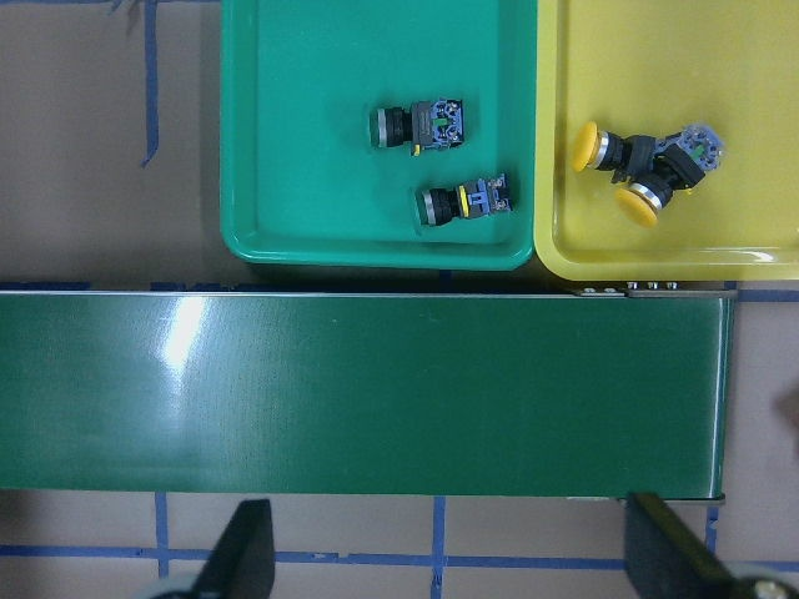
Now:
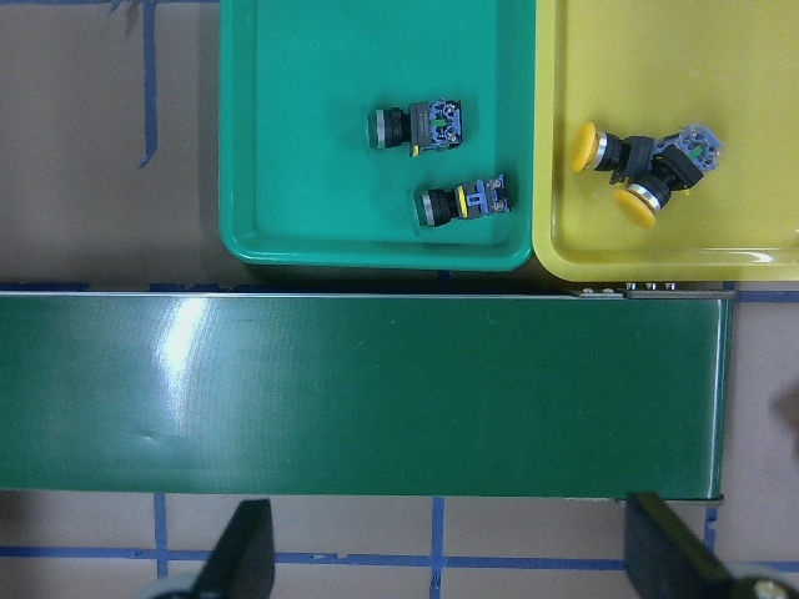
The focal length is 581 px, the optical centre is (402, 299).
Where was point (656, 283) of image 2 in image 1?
[657, 283]
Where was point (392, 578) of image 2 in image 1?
[393, 577]
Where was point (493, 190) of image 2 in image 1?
[495, 189]
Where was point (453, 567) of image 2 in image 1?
[454, 566]
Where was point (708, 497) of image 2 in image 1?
[709, 497]
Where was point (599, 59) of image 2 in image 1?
[601, 58]
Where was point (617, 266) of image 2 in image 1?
[618, 265]
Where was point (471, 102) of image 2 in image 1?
[472, 102]
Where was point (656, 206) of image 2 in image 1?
[657, 205]
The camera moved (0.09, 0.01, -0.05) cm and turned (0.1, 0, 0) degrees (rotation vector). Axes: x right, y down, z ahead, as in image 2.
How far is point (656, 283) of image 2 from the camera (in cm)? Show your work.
Same point in image 1: (657, 283)
Lens distortion: small
Corrected for the turn = (657, 283) rotated by (-0.1, 0, 0) degrees = (657, 284)
Shift in x = 657 - 656 = 1 px, too small to triangulate
Estimated depth: about 43.8 cm
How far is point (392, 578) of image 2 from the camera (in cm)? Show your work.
Same point in image 1: (393, 577)
Lens distortion: small
Corrected for the turn = (393, 577) rotated by (-0.1, 0, 0) degrees = (393, 578)
Shift in x = 393 - 392 = 1 px, too small to triangulate
Estimated depth: about 51.4 cm
